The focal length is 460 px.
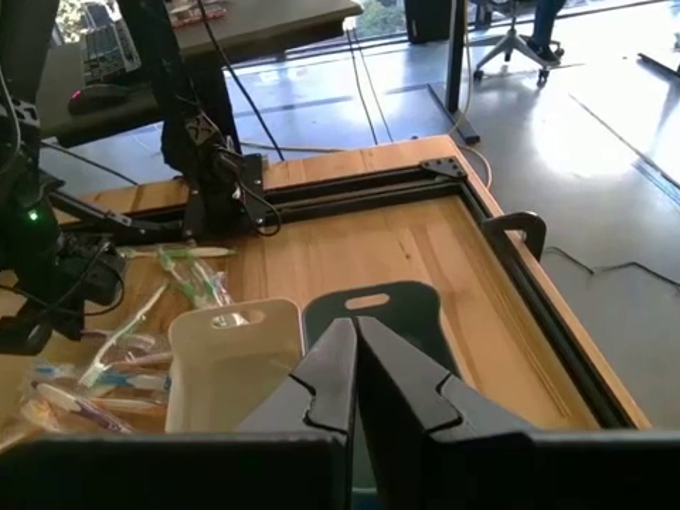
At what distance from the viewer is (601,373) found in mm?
459

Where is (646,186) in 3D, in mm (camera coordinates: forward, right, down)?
(2034, 1324, -298)

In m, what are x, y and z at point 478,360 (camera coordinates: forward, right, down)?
(0.499, 0.148, 0.114)

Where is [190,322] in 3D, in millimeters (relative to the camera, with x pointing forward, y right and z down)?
(476, -159, 71)

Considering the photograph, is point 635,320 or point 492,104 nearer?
point 635,320

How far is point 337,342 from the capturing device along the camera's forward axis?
88 mm

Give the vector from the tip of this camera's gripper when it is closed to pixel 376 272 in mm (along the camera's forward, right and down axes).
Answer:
(499, 42, 5)

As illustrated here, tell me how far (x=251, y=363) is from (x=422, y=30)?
3421mm

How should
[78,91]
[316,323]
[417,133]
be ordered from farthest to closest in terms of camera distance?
[417,133] > [78,91] > [316,323]

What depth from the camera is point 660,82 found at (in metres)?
2.702

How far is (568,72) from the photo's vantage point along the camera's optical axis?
292.8 cm

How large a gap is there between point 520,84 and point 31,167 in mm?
3016

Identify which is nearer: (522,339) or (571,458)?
(571,458)

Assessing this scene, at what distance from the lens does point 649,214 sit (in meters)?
1.895

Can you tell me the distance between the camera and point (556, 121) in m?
2.509

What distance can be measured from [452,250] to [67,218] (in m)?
0.621

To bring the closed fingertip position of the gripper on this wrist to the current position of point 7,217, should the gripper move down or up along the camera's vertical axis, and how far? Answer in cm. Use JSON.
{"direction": "up", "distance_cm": 5.2}

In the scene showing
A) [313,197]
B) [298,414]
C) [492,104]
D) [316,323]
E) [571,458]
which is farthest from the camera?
[492,104]

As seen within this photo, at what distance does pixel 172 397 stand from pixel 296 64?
3382 millimetres

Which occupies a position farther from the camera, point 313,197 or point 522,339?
point 313,197

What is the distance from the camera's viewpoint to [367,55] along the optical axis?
3396 millimetres

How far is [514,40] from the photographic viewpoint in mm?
2929

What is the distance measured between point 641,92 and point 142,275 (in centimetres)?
297.2

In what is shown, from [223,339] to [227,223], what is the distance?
0.240m

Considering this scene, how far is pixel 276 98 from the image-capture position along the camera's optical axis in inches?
118.47

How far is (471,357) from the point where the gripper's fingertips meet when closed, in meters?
0.426

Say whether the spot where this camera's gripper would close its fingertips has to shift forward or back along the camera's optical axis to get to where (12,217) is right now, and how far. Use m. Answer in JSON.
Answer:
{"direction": "forward", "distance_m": 0.288}
